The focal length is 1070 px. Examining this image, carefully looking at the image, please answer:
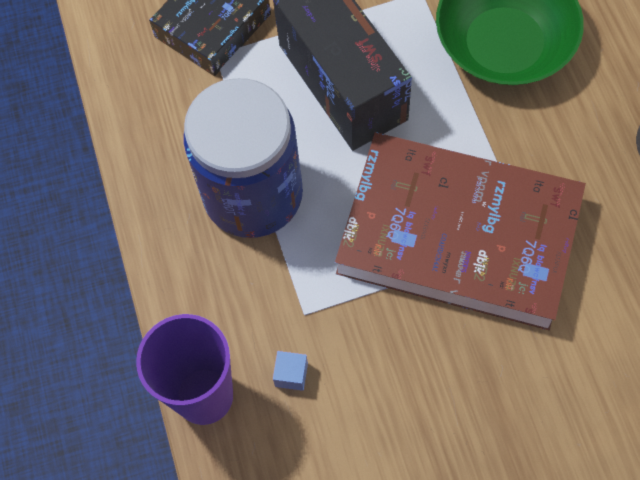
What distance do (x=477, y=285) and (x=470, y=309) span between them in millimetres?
30

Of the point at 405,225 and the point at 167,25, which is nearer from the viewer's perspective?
the point at 405,225

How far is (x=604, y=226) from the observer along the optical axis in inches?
36.39

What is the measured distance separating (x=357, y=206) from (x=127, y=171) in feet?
0.706

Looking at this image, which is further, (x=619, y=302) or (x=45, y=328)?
(x=45, y=328)

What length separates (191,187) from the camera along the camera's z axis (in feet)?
3.129

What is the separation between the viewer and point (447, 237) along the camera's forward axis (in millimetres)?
892

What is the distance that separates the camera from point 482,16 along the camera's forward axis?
1.005 meters

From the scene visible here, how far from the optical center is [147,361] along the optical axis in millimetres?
796

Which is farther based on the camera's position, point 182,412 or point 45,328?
point 45,328

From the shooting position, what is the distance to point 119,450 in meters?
1.513

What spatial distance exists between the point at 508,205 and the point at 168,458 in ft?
2.578

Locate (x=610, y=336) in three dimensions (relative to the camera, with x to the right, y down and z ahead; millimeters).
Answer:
(241, 80, 887)

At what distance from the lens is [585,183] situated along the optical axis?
0.907 meters

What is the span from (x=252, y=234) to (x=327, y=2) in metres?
0.212

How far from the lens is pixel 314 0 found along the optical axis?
0.930 meters

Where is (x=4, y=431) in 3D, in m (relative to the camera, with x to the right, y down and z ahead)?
(-0.451, 0.274, 1.529)

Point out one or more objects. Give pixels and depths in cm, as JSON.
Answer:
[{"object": "block", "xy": [290, 370], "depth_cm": 86.2}, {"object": "book", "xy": [461, 230], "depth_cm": 89.4}]
